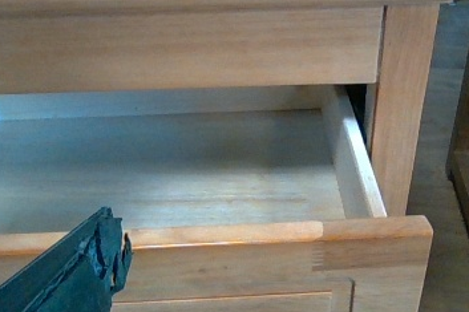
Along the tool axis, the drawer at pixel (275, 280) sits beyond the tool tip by 12.1 centimeters.
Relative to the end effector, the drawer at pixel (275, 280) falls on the left.
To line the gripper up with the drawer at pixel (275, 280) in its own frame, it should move 1.1 centimeters left and 15.5 centimeters down.
